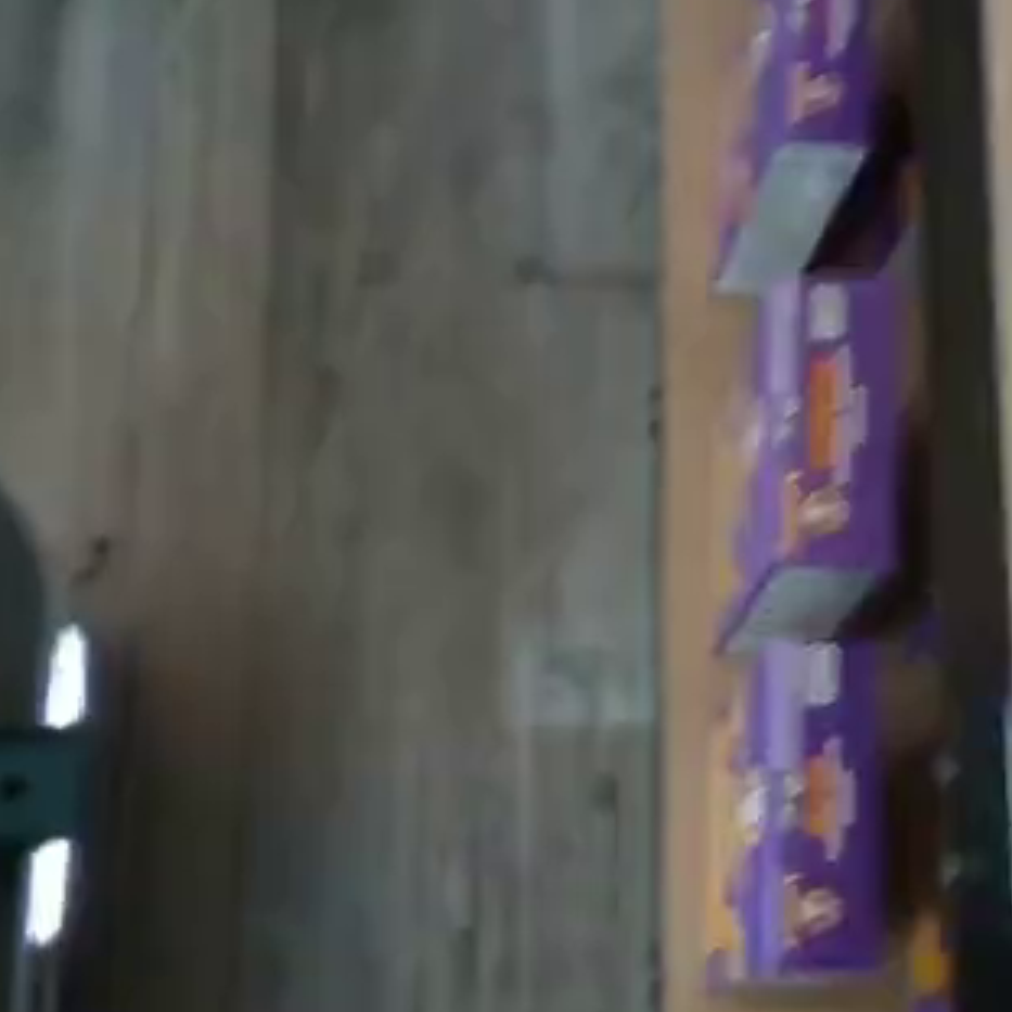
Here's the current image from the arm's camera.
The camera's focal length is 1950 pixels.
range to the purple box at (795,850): 81 cm
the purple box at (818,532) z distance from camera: 85 cm
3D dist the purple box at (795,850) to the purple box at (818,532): 14 cm
